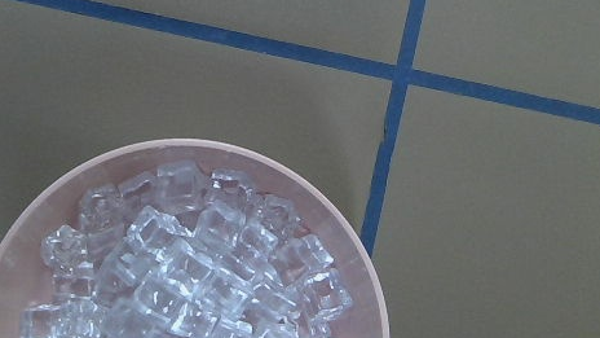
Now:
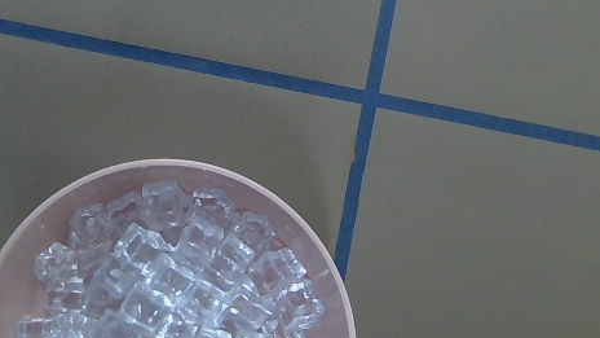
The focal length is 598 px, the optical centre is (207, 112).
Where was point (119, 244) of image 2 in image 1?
[132, 227]
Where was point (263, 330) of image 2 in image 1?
[284, 321]
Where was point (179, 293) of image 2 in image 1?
[196, 282]
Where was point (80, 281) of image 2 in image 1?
[90, 266]
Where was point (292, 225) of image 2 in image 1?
[319, 210]
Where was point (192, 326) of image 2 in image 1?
[209, 317]
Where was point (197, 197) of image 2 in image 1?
[216, 179]
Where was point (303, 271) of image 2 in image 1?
[329, 259]
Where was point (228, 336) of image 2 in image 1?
[248, 327]
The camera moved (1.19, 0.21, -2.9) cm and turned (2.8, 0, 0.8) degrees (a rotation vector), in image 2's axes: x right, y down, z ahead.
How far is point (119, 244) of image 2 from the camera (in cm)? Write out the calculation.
Same point in image 1: (132, 227)
Lens distortion: small
Without the rotation = (132, 227) rotated by (-2.8, 0, -0.8) degrees = (133, 259)
Parallax in y = 259 − 244 = 15 px
Pixels from centre = 259 − 112 = 147 px
Depth = (focal length × move down − pixels from centre × move ahead) / parallax = (598 × 0.21 − 147 × (-2.9)) / 15 = (125.58 − (-426.3)) / 15 = 551.88 / 15 = 36.8 cm
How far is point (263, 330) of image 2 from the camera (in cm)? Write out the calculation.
Same point in image 1: (284, 321)
Lens distortion: small
Without the rotation = (284, 321) rotated by (-2.8, 0, -0.8) degrees = (289, 353)
Parallax in x = 289 − 263 = 26 px
Pixels from centre = 289 − 207 = 82 px
Depth = (focal length × move right − pixels from centre × move ahead) / parallax = (598 × 1.19 − 82 × (-2.9)) / 26 = (711.62 − (-237.8)) / 26 = 949.42 / 26 = 36.5 cm
